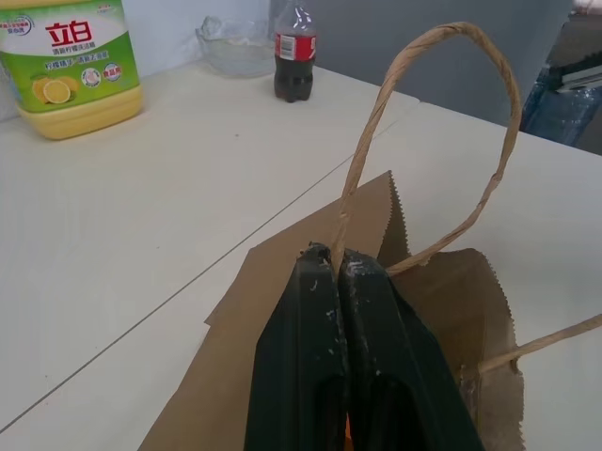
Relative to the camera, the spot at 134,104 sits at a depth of 0.517 m.
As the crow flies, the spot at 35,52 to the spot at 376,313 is 0.497 m.
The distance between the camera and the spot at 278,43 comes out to 0.538 m.
